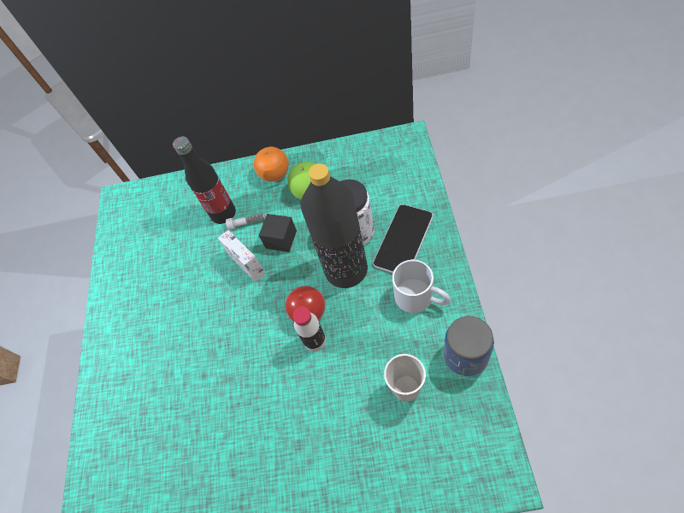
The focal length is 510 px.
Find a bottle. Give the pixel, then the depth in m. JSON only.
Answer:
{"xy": [309, 329], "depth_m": 0.878}

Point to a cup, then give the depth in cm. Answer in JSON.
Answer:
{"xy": [404, 376], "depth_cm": 90.8}

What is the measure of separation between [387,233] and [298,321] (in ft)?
0.986

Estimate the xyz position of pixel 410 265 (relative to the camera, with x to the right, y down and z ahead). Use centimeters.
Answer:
(12.8, 1.7, 95.2)

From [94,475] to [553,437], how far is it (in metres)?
1.387

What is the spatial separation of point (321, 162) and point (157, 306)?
0.478 meters

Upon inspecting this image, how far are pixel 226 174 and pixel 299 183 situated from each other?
0.750 feet

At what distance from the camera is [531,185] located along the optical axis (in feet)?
7.117

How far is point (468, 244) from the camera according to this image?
6.802ft

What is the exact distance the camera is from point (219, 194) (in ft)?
3.490

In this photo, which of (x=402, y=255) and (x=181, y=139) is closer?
(x=181, y=139)

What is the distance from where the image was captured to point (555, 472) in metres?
1.631

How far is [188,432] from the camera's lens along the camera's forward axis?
3.011 ft

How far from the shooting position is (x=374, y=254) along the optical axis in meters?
1.044

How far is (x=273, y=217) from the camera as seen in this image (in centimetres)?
105.7

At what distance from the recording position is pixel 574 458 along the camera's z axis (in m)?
1.643

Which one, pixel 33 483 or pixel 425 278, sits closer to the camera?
pixel 425 278

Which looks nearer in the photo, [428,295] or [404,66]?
[428,295]

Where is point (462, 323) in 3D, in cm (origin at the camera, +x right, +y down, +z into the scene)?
(19.9, 11.1, 84.6)
